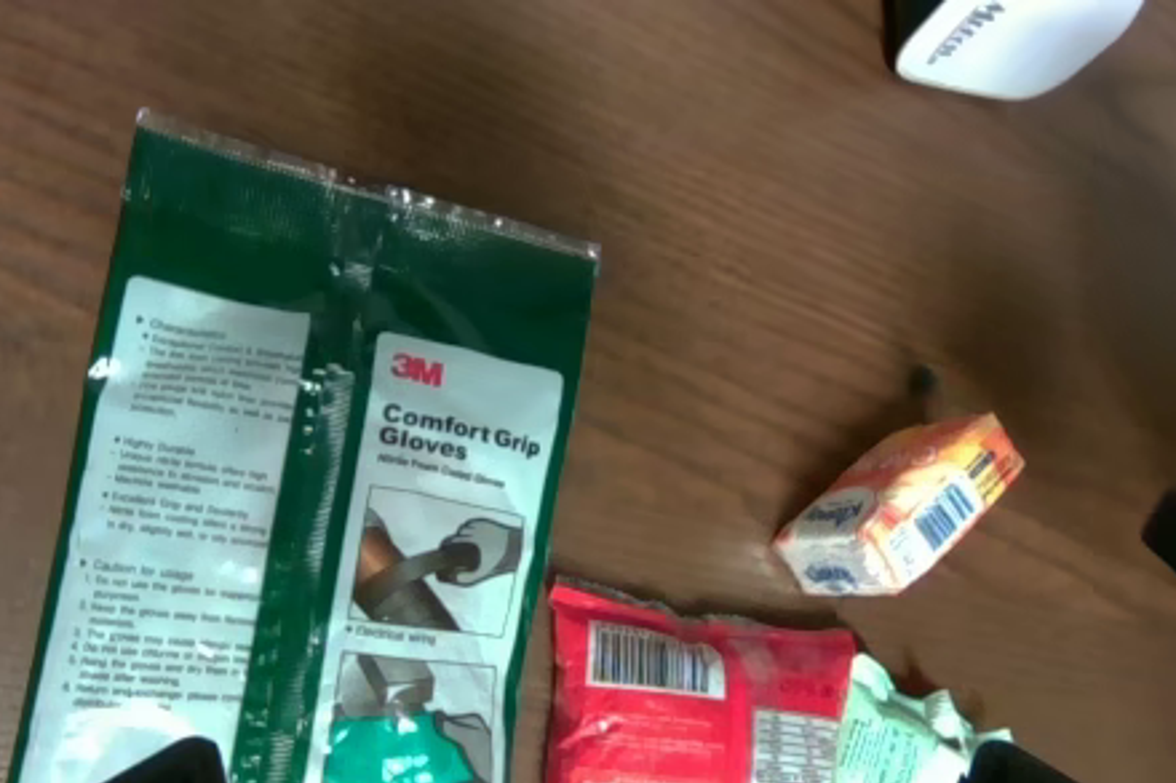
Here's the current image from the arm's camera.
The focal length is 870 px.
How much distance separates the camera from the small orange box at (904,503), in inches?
about 10.9in
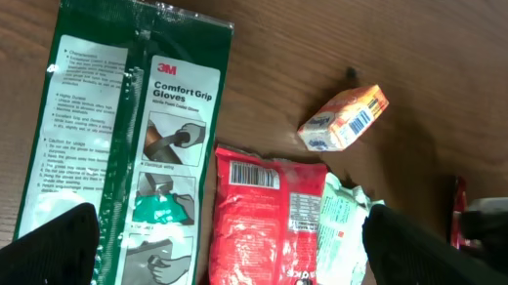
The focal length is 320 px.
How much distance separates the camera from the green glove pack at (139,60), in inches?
about 10.0in
